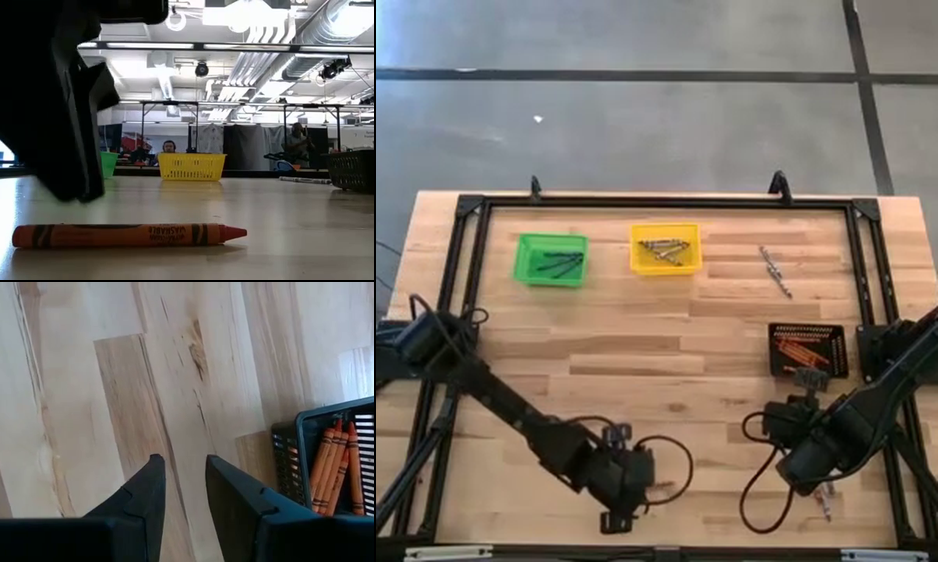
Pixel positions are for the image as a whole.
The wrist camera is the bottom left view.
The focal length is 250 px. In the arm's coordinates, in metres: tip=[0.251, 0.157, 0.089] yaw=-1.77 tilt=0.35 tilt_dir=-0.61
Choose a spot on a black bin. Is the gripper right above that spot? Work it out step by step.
Black bin: at (347, 461)
Spot straight below the gripper: (160, 440)
Gap right in the picture: about 0.178 m
Gap up in the picture: about -0.022 m
Picture right, in the arm's axes = (cos(yaw), sin(yaw)) = (cos(-1.77), sin(-1.77)) = (-0.198, -0.980)
Picture up, in the arm's axes = (-sin(yaw), cos(yaw)) = (0.980, -0.198)
Move = gap right * picture right + gap up * picture up = 0.178 * (-0.198, -0.980) + (-0.022) * (0.980, -0.198) = (-0.057, -0.170) m
New position = tip + move = (0.251, 0.157) + (-0.057, -0.170) = (0.194, -0.013) m
Length of the move = sqrt((-0.057)^2 + (-0.170)^2) = 0.179 m
Lined up (within 0.02 m)? 0.179 >= 0.02, so no
